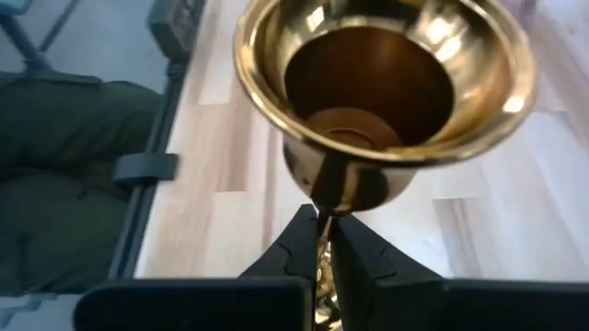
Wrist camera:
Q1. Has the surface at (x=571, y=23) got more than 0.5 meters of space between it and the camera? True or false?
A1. false

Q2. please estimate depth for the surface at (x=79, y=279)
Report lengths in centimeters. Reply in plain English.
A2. The surface at (x=79, y=279) is at a depth of 46.0 centimeters.

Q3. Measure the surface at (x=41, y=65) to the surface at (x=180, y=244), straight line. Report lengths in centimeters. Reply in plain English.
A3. A straight line from the surface at (x=41, y=65) to the surface at (x=180, y=244) would be 93.6 centimeters long.

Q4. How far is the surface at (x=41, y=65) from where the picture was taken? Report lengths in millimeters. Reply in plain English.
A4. The surface at (x=41, y=65) lies at roughly 838 millimeters from the camera.

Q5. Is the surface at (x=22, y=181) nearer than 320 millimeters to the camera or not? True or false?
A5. false

